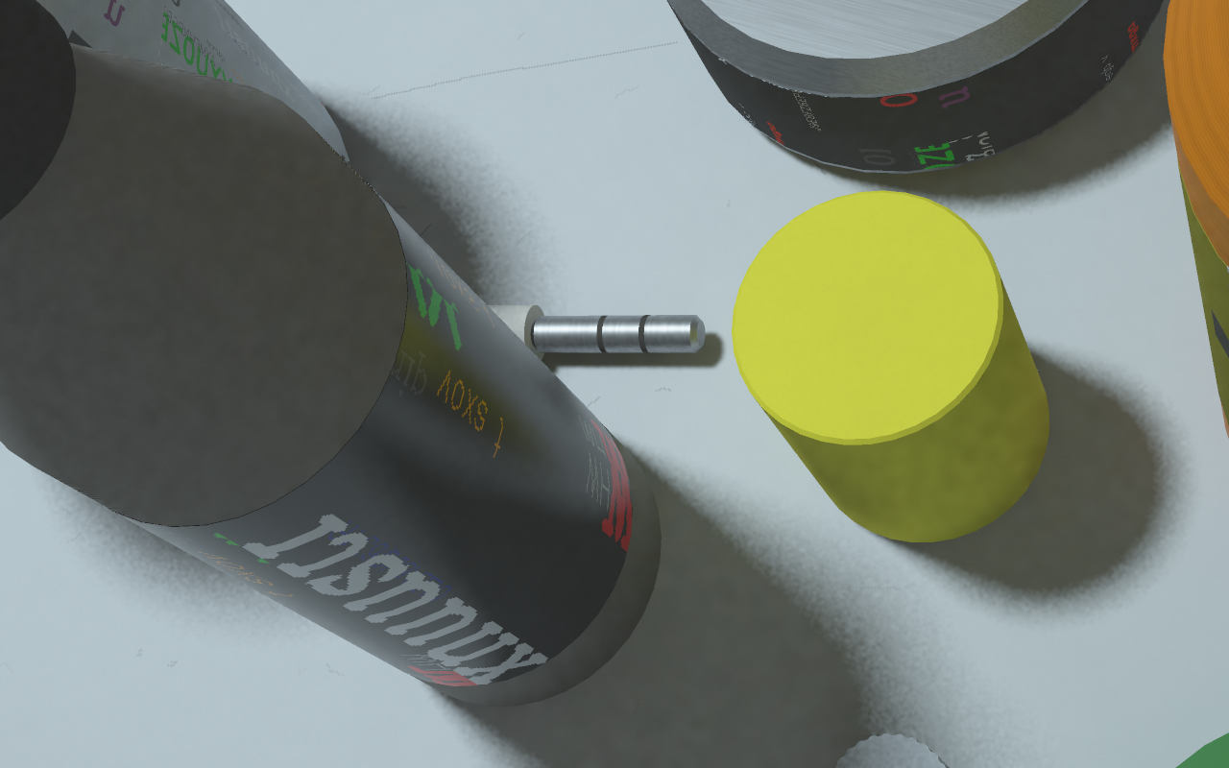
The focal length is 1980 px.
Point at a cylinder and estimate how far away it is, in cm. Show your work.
Pixel: (894, 364)
Edges: (769, 417), (1017, 320)
Size in the image = √((1017 − 769)² + (417 − 320)²) = 266 px
True size ≈ 3.7 cm
Depth = focal length × true size / size in the image = 1980 × 3.7 / 266 = 27.5 cm
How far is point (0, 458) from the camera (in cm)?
37.6
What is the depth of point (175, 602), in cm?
35.1
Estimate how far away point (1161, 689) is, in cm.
28.9
